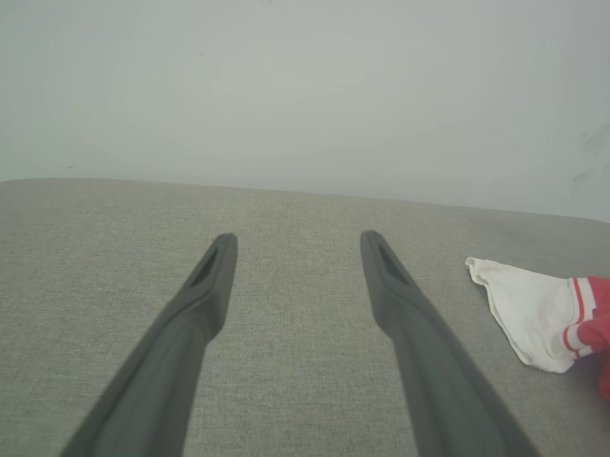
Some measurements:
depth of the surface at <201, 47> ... 51.3 centimetres.
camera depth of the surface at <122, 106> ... 55.7 centimetres.
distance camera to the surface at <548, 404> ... 21.8 centimetres.
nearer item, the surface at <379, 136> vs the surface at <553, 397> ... The surface at <553, 397>.
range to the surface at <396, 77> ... 55.7 centimetres.
